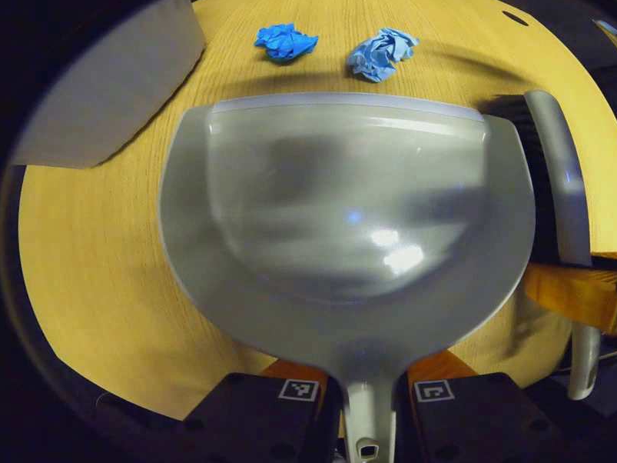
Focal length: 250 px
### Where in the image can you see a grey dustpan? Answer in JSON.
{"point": [343, 206]}

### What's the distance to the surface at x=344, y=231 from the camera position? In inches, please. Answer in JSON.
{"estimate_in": 5.2}

